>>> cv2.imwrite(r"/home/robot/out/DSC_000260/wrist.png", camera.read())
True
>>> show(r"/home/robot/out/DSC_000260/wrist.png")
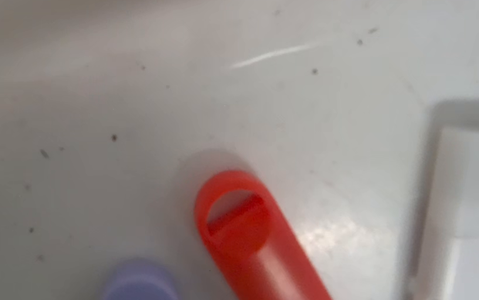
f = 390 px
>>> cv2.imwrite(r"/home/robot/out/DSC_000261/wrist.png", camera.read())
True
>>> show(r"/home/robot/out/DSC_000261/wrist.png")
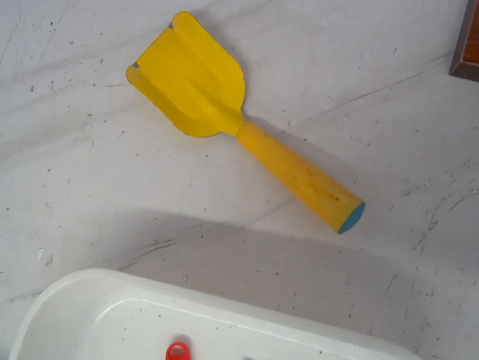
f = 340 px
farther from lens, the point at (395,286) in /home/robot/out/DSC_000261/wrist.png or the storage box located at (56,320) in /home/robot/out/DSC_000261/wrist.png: The point at (395,286) in /home/robot/out/DSC_000261/wrist.png.
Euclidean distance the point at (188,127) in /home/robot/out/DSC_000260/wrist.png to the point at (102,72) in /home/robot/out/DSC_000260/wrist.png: 2.1 centimetres.
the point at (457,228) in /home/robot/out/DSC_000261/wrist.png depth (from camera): 24.6 centimetres.
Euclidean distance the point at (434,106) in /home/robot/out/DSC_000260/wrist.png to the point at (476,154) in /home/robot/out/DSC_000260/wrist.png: 1.2 centimetres.
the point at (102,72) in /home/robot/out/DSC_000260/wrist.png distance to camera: 7.6 centimetres.
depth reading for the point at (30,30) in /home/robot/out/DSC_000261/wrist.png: 32.5 centimetres.
